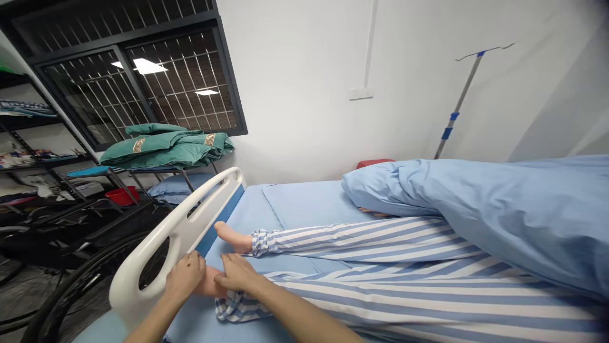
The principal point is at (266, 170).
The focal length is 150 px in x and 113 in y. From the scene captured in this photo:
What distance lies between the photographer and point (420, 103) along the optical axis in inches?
42.28

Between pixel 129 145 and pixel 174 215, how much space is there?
113.9 cm

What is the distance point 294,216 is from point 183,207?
491mm

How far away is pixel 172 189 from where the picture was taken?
4.632ft

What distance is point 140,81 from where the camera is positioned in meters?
1.297

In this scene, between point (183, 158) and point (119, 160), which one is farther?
point (119, 160)

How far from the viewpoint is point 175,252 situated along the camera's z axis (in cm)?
44.3

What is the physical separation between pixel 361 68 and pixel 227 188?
4.616 ft

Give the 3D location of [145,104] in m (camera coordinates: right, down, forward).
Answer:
(-1.112, -0.803, 1.354)

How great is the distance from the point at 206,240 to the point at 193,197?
0.238 m

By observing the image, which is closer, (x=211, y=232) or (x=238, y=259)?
(x=238, y=259)

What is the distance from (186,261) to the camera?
0.359 meters

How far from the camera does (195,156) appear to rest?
1020 mm

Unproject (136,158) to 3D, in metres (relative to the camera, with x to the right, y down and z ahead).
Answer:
(-1.017, -0.128, 1.156)

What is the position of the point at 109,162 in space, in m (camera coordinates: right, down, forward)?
(-1.278, -0.088, 1.197)

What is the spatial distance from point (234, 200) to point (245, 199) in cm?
7.0

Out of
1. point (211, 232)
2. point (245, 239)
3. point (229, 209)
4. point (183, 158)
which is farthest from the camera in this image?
point (183, 158)

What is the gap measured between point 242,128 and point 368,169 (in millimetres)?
1133

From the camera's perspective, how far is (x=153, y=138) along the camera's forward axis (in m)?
1.094

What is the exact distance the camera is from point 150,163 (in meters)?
1.158

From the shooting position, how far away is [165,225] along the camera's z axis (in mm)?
412

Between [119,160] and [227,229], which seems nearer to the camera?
[227,229]

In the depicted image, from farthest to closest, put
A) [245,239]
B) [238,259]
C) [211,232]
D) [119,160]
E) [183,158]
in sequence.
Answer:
[119,160], [183,158], [211,232], [245,239], [238,259]
